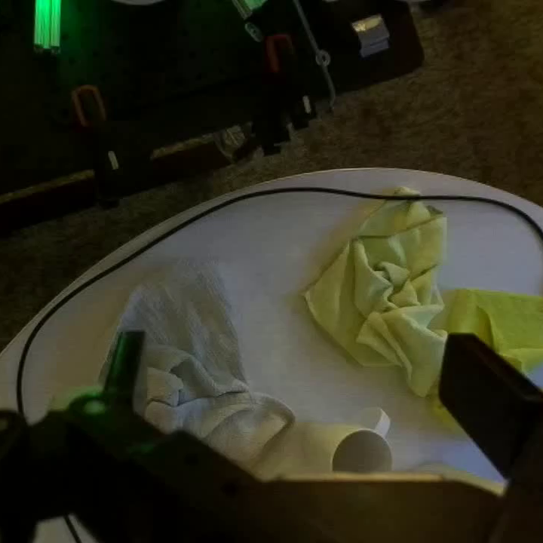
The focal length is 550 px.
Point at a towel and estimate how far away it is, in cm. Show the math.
Pixel: (375, 304)
Opposite edges: (353, 359), (445, 246)
Span in the image = sqrt((445 - 353)^2 + (359 - 246)^2) = 146 px
Actual span: about 19.6 cm
Distance = focal length * actual span / span in the image = 550 * 19.6 / 146 = 73.8 cm
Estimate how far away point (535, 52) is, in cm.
166.2
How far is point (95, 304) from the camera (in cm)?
69.3
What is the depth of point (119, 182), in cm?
57.5
